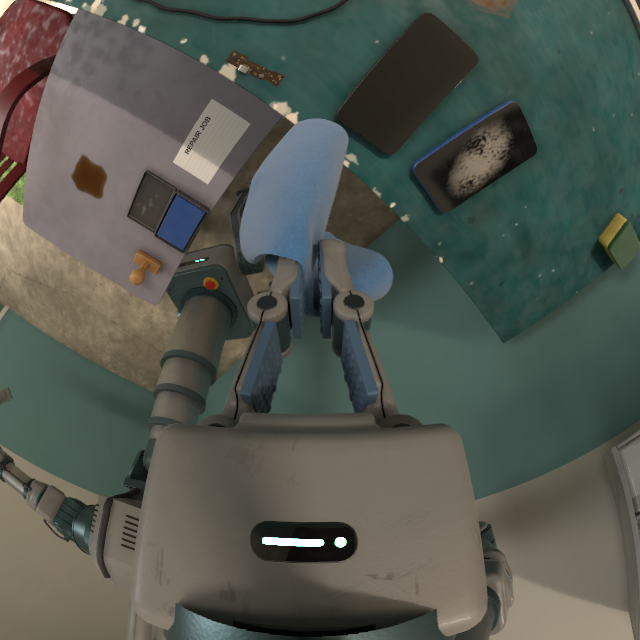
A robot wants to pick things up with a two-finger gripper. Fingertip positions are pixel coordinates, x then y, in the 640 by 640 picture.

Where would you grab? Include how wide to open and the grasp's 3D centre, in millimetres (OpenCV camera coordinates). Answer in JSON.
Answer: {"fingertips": [[127, 263], [154, 281]], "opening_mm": 69, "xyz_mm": [-358, -95, 487]}

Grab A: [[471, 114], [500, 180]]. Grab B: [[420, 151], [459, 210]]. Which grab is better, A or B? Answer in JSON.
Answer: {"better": "A", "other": "off_balance"}

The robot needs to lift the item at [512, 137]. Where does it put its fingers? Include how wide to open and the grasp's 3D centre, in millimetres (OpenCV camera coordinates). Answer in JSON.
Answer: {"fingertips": [[457, 122], [493, 186]], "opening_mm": 90, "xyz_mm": [171, -179, 241]}

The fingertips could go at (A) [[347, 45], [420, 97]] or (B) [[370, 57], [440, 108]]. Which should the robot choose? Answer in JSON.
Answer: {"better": "B", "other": "finger_hits_object"}

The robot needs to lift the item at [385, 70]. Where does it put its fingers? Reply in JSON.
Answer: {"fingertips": [[369, 53], [441, 111]]}

